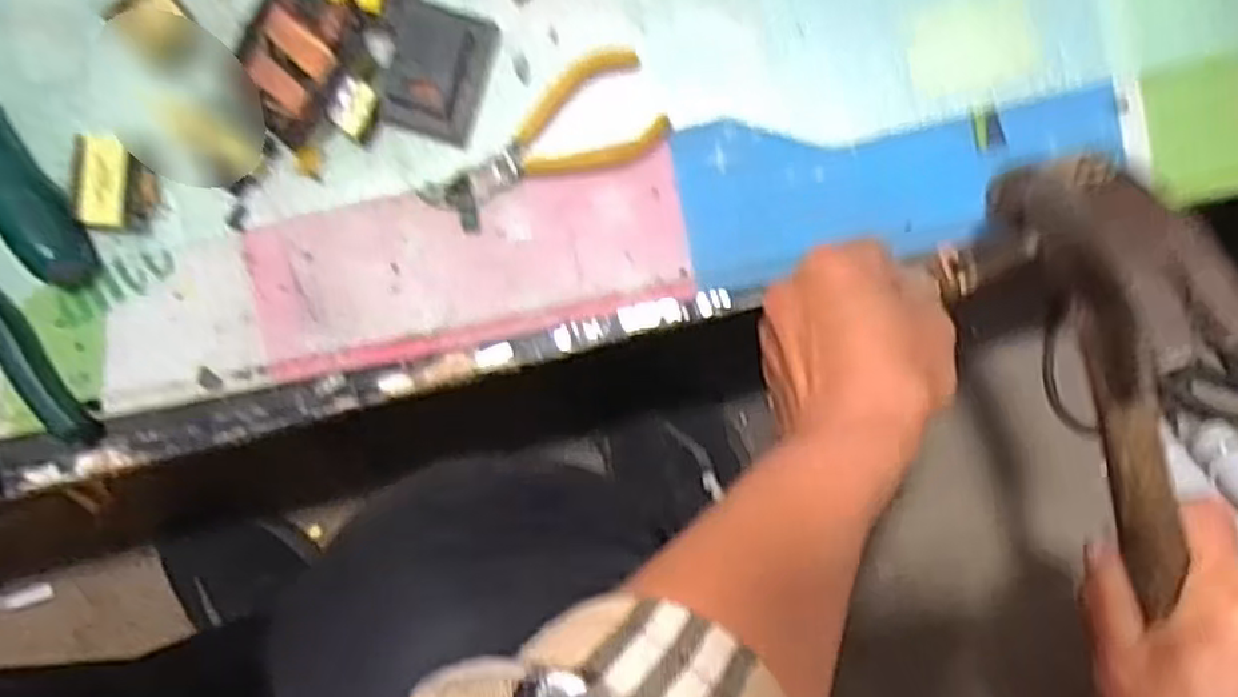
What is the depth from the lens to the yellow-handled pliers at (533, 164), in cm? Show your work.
Edge pixels: (457, 218), (665, 113)
Real span parallel to the image plane ≈ 10.8 cm
Span in the image = √((665 - 457)² + (218 - 113)²) = 233 px
Focal length ≈ 930 px
Depth = focal length · real span / span in the image = 930 · 10.8 / 233 = 43.1 cm
